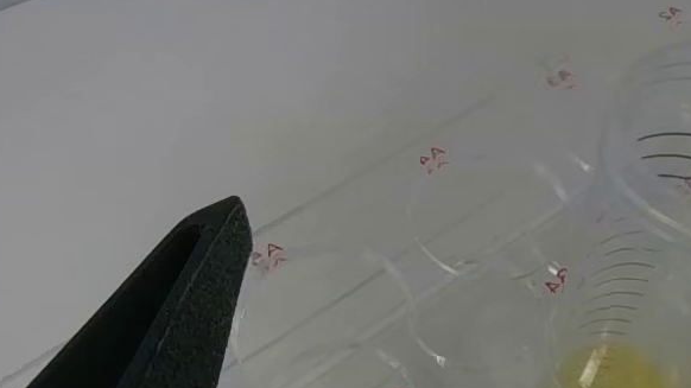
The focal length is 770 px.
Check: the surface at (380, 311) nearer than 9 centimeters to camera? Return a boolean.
false
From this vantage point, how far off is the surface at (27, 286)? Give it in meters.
0.225 meters
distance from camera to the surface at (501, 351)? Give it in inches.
7.9 inches
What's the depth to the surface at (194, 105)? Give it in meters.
0.263 meters
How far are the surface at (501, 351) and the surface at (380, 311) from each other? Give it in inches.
1.4 inches
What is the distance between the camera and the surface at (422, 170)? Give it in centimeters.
24.2 centimeters
